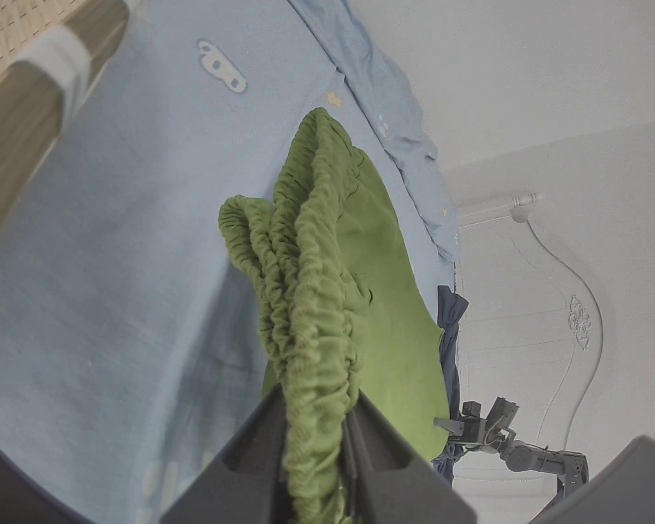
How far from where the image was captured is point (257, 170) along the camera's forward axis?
148mm

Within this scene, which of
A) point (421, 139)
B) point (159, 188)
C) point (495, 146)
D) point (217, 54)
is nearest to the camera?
point (159, 188)

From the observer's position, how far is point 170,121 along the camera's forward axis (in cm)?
10.0

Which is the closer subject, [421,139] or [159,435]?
[159,435]

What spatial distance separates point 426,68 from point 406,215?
47.37 inches

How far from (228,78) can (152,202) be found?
0.387 feet

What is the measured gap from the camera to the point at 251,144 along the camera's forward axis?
0.485ft

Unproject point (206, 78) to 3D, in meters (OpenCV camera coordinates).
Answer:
(-0.079, -0.124, 0.121)

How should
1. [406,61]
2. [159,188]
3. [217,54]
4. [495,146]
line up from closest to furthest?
[159,188]
[217,54]
[406,61]
[495,146]

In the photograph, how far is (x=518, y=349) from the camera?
2.607 ft

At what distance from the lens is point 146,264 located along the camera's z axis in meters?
0.083

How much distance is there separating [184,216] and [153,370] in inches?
2.79

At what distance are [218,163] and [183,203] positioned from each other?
0.036 m

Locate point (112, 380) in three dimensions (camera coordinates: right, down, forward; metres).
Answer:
(-0.080, 0.045, 0.062)

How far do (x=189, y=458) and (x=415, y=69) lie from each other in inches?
64.64

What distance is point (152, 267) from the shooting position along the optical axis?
0.280 feet

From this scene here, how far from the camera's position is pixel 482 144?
1.377 m

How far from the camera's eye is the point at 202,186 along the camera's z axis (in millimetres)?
112

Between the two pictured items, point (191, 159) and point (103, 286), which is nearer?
point (103, 286)

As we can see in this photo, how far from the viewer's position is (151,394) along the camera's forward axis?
0.237 ft

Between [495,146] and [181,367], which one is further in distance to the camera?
[495,146]

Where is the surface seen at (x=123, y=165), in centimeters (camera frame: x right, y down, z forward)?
(-9.0, -4.3, 7.8)

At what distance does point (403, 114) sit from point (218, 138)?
19.17 inches
